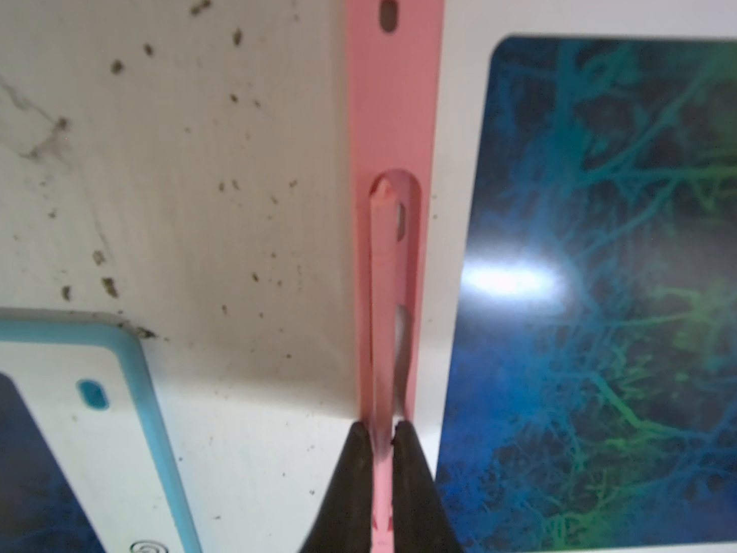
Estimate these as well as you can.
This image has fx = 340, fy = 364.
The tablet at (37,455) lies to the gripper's left.
